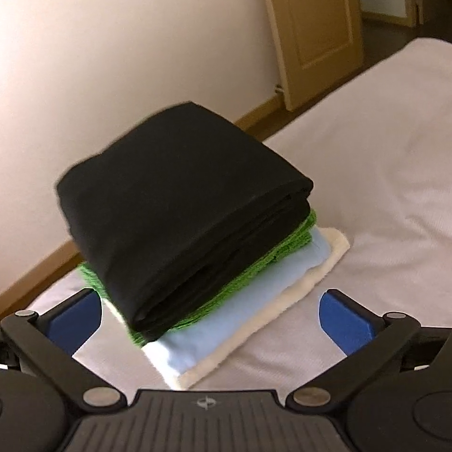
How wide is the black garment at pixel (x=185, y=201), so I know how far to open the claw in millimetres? Probably around 219 millimetres.
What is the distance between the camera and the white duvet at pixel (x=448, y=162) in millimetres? Estimated at 501 millimetres.
